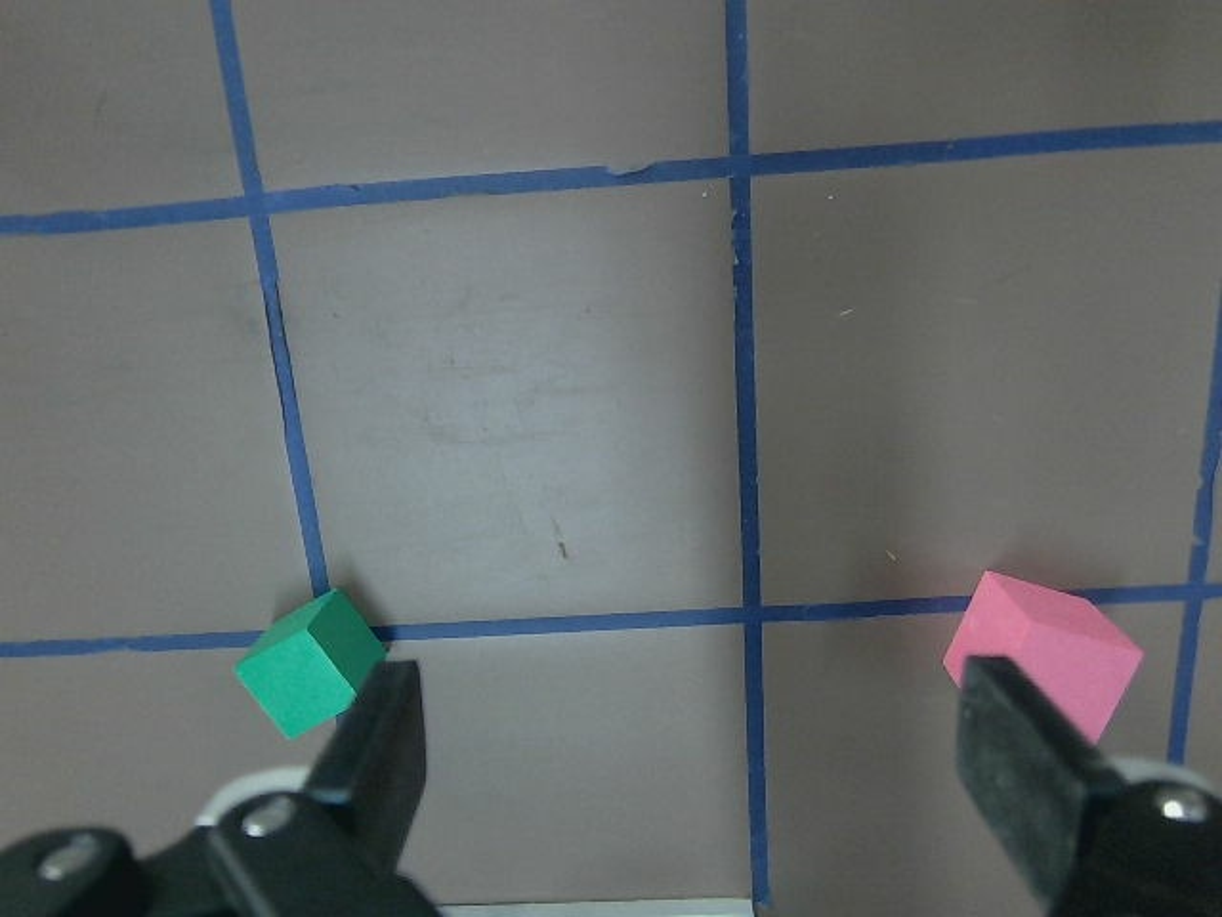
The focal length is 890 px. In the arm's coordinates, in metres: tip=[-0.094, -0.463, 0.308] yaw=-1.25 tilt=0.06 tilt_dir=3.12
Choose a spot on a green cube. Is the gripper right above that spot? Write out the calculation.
Green cube: at (302, 669)
Going straight down, the gripper lands at: (673, 374)
Offset right in the picture ≈ -0.189 m
Offset up in the picture ≈ -0.140 m
Picture right, in the arm's axes = (cos(yaw), sin(yaw)) = (cos(-1.25), sin(-1.25)) = (0.315, -0.949)
Picture up, in the arm's axes = (-sin(yaw), cos(yaw)) = (0.949, 0.315)
Move = offset right × picture right + offset up × picture up = -0.189 × (0.315, -0.949) + (-0.140) × (0.949, 0.315) = (-0.192, 0.135) m
Goal = tip + move = (-0.094, -0.463) + (-0.192, 0.135) = (-0.286, -0.328) m
Length of the move = √((-0.192)² + 0.135²) = 0.235 m
Lined up (within 0.02 m)? 0.235 ≥ 0.02, so no
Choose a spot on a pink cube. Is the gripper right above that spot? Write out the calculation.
Pink cube: at (1058, 639)
Going straight down, the gripper lands at: (673, 374)
Offset right in the picture ≈ 0.183 m
Offset up in the picture ≈ -0.120 m
Picture right, in the arm's axes = (cos(yaw), sin(yaw)) = (cos(-1.25), sin(-1.25)) = (0.315, -0.949)
Picture up, in the arm's axes = (-sin(yaw), cos(yaw)) = (0.949, 0.315)
Move = offset right × picture right + offset up × picture up = 0.183 × (0.315, -0.949) + (-0.120) × (0.949, 0.315) = (-0.056, -0.211) m
Goal = tip + move = (-0.094, -0.463) + (-0.056, -0.211) = (-0.150, -0.674) m
Length of the move = √((-0.056)² + (-0.211)²) = 0.218 m
Lined up (within 0.02 m)? 0.218 ≥ 0.02, so no
